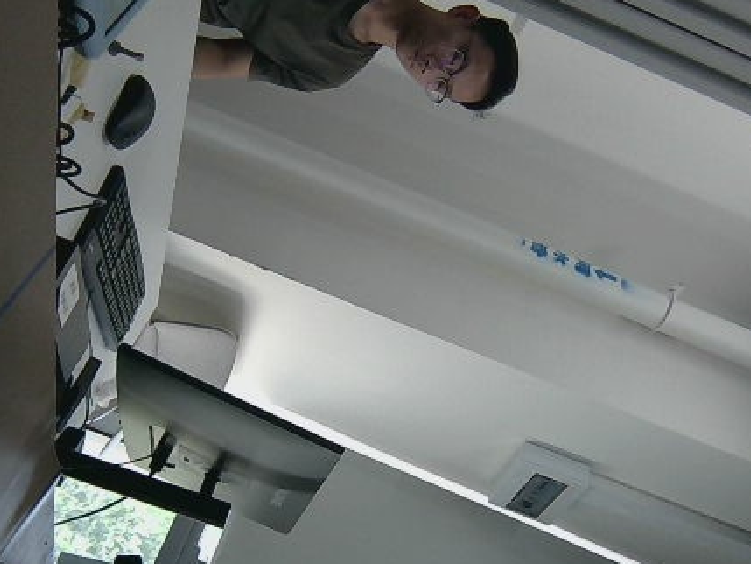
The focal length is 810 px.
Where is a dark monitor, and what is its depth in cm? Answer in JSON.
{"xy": [265, 465], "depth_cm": 115.7}
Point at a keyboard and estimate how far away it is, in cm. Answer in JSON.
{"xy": [105, 237], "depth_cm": 120.2}
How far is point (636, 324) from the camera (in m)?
2.651
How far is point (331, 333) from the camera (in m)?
2.531
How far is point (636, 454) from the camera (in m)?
2.605
